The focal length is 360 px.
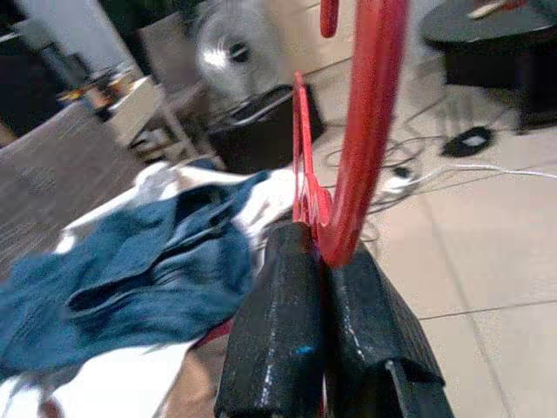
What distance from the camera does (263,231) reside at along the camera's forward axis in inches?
15.79

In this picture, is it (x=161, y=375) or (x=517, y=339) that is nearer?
(x=161, y=375)

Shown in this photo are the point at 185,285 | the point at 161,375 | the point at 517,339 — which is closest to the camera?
the point at 161,375

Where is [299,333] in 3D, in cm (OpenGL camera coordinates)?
(0.3, -2.0, -5.7)

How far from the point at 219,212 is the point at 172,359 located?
0.495ft

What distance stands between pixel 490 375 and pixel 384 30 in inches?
40.66

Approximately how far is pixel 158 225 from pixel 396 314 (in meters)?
0.438

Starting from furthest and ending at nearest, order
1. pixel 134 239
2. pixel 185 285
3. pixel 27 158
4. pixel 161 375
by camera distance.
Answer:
pixel 27 158 > pixel 134 239 > pixel 185 285 > pixel 161 375

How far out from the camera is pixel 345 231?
0.061m

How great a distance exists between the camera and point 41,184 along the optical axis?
640 mm

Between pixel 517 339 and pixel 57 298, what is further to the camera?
pixel 517 339

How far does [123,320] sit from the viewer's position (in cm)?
32.5

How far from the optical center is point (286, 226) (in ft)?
0.276

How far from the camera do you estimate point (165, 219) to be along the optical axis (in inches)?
16.36

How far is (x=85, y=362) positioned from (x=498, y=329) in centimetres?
97.8

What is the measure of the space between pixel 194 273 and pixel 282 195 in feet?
0.443

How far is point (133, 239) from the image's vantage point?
1.518 feet

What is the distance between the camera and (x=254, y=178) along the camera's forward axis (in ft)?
1.540

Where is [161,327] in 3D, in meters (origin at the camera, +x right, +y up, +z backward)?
(-0.106, -0.106, -0.312)

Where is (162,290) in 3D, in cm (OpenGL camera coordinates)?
(-11.1, -7.7, -33.0)

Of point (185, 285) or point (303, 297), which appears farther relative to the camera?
point (185, 285)

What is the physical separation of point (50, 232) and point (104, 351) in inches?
16.44

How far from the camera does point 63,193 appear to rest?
25.80 inches
